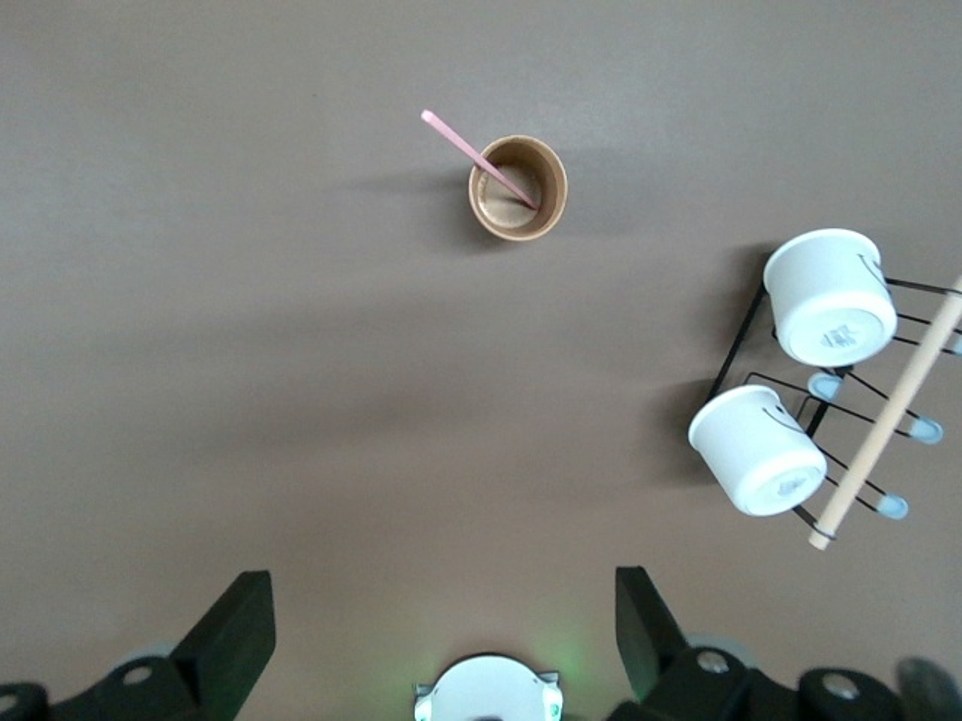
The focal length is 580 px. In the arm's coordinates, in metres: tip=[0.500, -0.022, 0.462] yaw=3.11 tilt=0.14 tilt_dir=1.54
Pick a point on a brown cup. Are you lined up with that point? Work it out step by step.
Brown cup: pixel (529, 164)
Going straight down, the gripper lands at: (470, 310)
Gap right in the image ≈ 0.057 m
Gap up in the image ≈ 0.142 m
Image right, in the arm's axes = (cos(yaw), sin(yaw)) = (cos(3.11), sin(3.11)) = (-1.000, 0.032)
Image up, in the arm's axes = (-sin(yaw), cos(yaw)) = (-0.032, -1.000)
Move = gap right × image right + gap up × image up = 0.057 × (-1.000, 0.032) + 0.142 × (-0.032, -1.000) = (-0.062, -0.140) m
Target = tip + move = (0.500, -0.022) + (-0.062, -0.140) = (0.438, -0.162) m
Distance to move = √((-0.062)² + (-0.140)²) = 0.153 m
Lined up (within 0.02 m)? 0.153 ≥ 0.02, so no
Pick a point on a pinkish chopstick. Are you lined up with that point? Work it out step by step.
Pinkish chopstick: pixel (469, 150)
Going straight down, the gripper lands at: (470, 310)
Gap right in the image ≈ 0.003 m
Gap up in the image ≈ 0.144 m
Image right, in the arm's axes = (cos(yaw), sin(yaw)) = (cos(3.11), sin(3.11)) = (-1.000, 0.032)
Image up, in the arm's axes = (-sin(yaw), cos(yaw)) = (-0.032, -1.000)
Move = gap right × image right + gap up × image up = 0.003 × (-1.000, 0.032) + 0.144 × (-0.032, -1.000) = (-0.008, -0.144) m
Target = tip + move = (0.500, -0.022) + (-0.008, -0.144) = (0.492, -0.166) m
Distance to move = √((-0.008)² + (-0.144)²) = 0.144 m
Lined up (within 0.02 m)? 0.144 ≥ 0.02, so no
